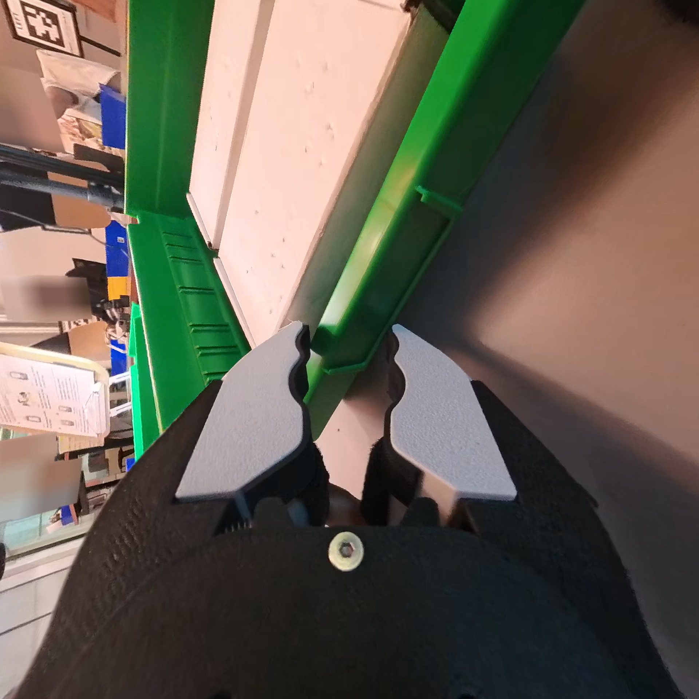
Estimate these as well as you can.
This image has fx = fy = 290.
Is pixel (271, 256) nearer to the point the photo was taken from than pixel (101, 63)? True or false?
true
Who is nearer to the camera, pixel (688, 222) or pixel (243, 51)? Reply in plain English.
In this photo, of pixel (688, 222) and pixel (243, 51), the one closer to the camera is pixel (688, 222).
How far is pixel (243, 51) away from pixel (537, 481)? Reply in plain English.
distance from pixel (243, 51) to pixel (537, 481) is roughly 24.9 centimetres
